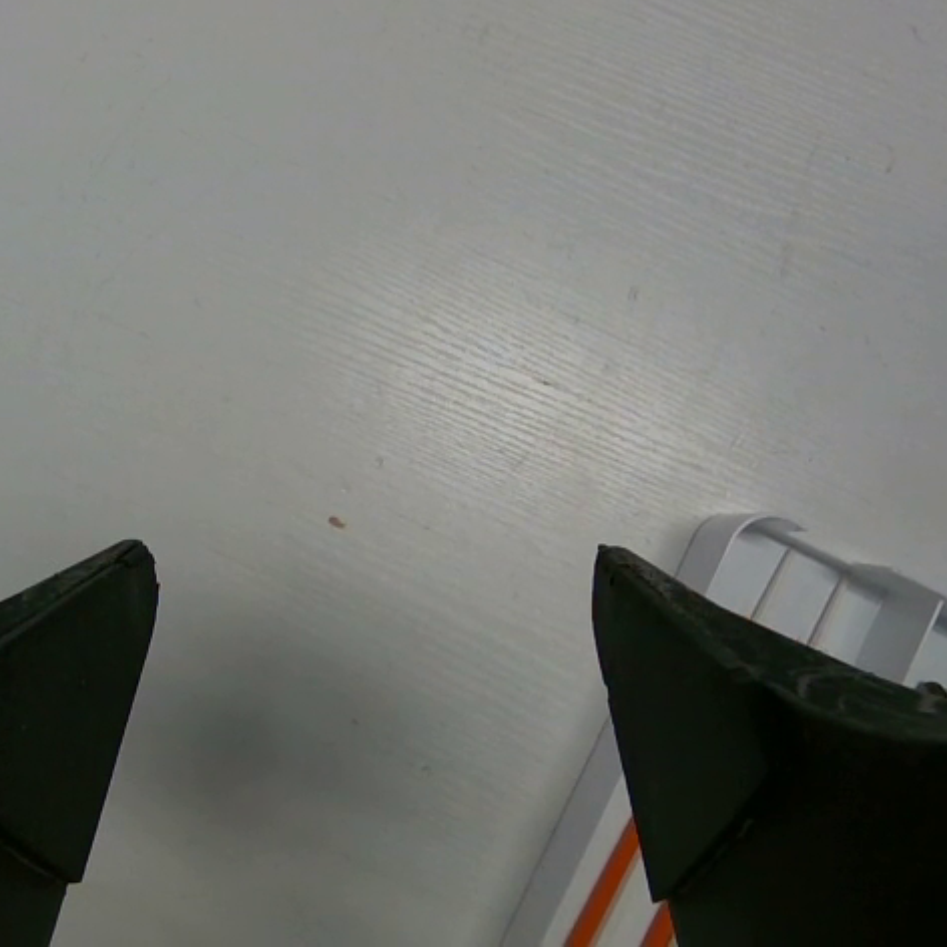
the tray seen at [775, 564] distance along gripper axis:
0.089 meters
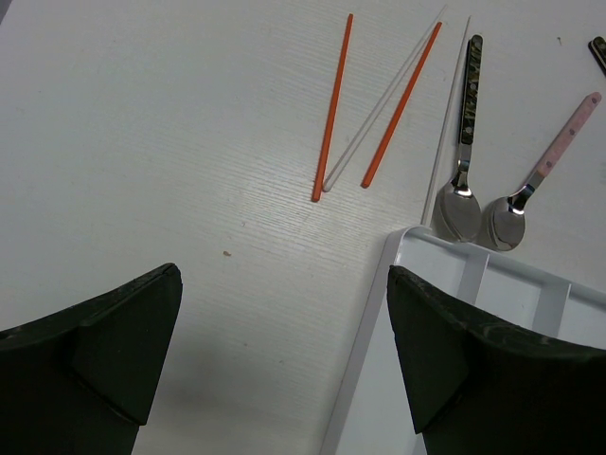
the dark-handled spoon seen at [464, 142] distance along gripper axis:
0.208 meters
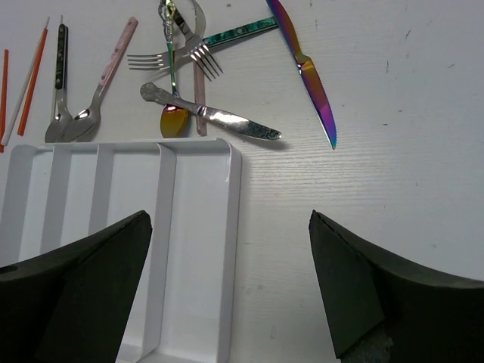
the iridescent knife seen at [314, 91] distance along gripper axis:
0.234 meters
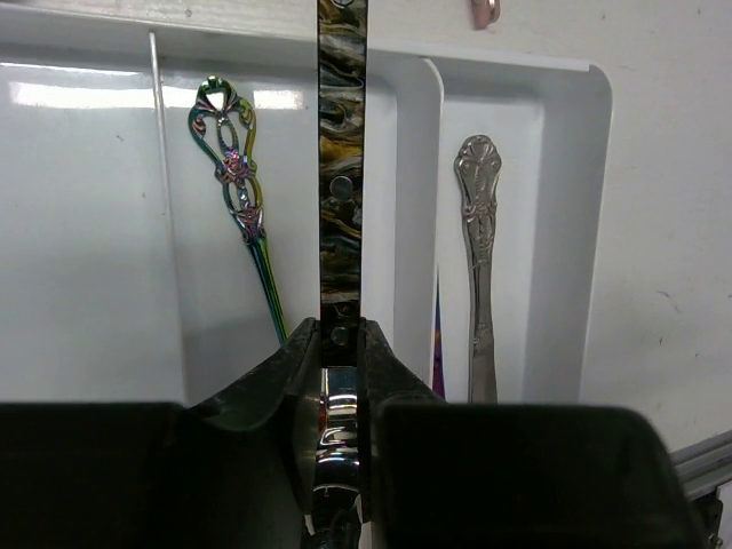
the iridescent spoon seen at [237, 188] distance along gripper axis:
0.063 meters
